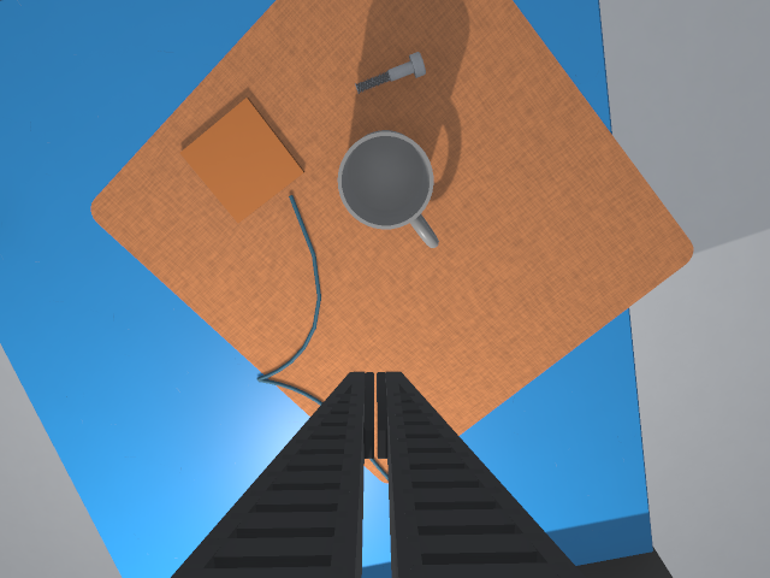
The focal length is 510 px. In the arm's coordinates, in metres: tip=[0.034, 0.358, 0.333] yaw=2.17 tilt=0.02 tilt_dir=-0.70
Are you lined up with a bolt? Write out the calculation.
Bolt: at (396, 72)
Spot straight below the gripper: (381, 194)
Gap right in the picture ≈ 0.012 m
Gap up in the picture ≈ 0.103 m
Picture right, in the arm's axes = (cos(yaw), sin(yaw)) = (cos(2.17), sin(2.17)) = (-0.564, 0.826)
Picture up, in the arm's axes = (-sin(yaw), cos(yaw)) = (-0.826, -0.564)
Move = gap right × picture right + gap up × picture up = 0.012 × (-0.564, 0.826) + 0.103 × (-0.826, -0.564) = (-0.092, -0.048) m
Target = tip + move = (0.034, 0.358) + (-0.092, -0.048) = (-0.058, 0.310) m
Distance to move = √((-0.092)² + (-0.048)²) = 0.104 m
Lined up (within 0.02 m)? 0.104 ≥ 0.02, so no
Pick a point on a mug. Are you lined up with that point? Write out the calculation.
Mug: at (388, 183)
Spot straight below the gripper: (381, 194)
Gap right in the picture ≈ 0.005 m
Gap up in the picture ≈ 0.010 m
Picture right, in the arm's axes = (cos(yaw), sin(yaw)) = (cos(2.17), sin(2.17)) = (-0.564, 0.826)
Picture up, in the arm's axes = (-sin(yaw), cos(yaw)) = (-0.826, -0.564)
Move = gap right × picture right + gap up × picture up = 0.005 × (-0.564, 0.826) + 0.010 × (-0.826, -0.564) = (-0.011, -0.002) m
Target = tip + move = (0.034, 0.358) + (-0.011, -0.002) = (0.023, 0.356) m
Distance to move = √((-0.011)² + (-0.002)²) = 0.011 m
Lined up (within 0.02 m)? 0.011 < 0.02, so yes
